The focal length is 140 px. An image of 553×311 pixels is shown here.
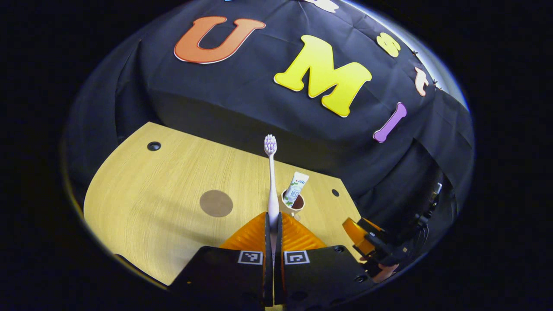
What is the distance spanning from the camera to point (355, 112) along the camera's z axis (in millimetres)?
502

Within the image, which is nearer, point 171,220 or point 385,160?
point 171,220

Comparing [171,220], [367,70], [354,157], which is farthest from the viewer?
[354,157]

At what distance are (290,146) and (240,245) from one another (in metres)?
0.539

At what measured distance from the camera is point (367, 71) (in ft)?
1.186

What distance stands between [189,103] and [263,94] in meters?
0.273

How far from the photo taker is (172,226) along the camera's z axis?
0.206 m

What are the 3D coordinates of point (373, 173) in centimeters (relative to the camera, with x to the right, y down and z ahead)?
(64.3, 11.1, 74.2)

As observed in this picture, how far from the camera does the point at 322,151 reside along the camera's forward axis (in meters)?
0.630

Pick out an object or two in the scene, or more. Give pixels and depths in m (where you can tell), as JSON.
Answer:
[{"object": "pale purple toothbrush", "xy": [271, 172]}, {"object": "white toothpaste tube", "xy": [297, 186], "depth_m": 0.334}, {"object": "round brown coaster", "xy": [215, 202], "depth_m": 0.325}]

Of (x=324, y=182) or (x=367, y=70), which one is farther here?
(x=324, y=182)

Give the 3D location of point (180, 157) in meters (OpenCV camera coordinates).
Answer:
(-0.326, -0.003, 0.389)

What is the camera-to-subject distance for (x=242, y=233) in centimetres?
9.3

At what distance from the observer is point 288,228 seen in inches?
4.05

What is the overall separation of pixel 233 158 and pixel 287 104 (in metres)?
0.311

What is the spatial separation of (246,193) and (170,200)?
229 mm

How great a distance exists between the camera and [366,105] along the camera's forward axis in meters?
0.477

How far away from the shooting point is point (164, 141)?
390 mm
